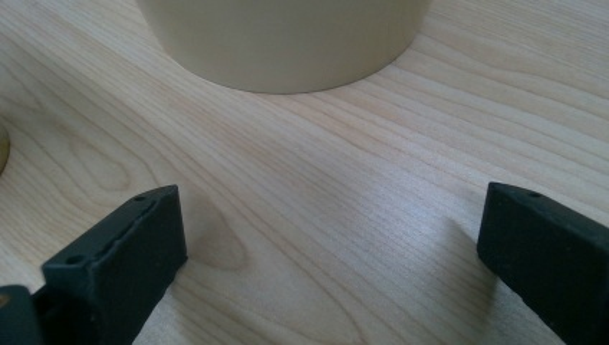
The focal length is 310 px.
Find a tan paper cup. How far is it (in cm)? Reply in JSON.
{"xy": [263, 46], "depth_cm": 10.4}
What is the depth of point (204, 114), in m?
0.121
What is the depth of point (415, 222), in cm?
10.1
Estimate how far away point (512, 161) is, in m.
0.111
